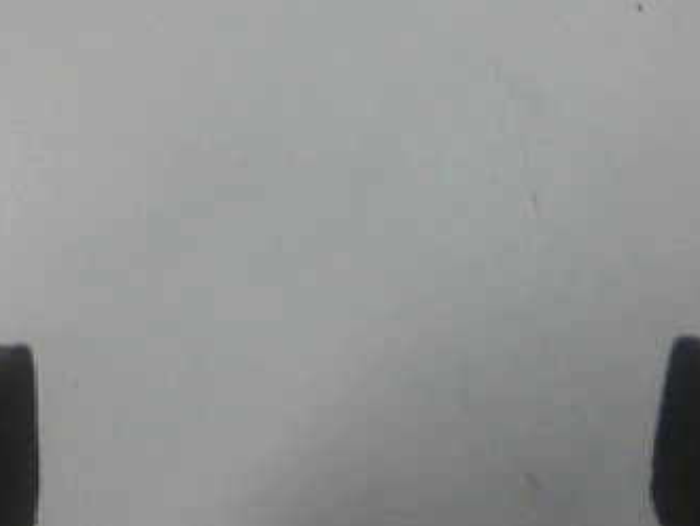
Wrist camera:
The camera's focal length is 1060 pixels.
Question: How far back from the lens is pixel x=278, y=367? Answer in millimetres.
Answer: 309 mm

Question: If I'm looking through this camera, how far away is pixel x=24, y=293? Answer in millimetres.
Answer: 302 mm

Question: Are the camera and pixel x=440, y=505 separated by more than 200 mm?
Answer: Yes

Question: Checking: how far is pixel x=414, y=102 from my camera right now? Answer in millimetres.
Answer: 326 mm

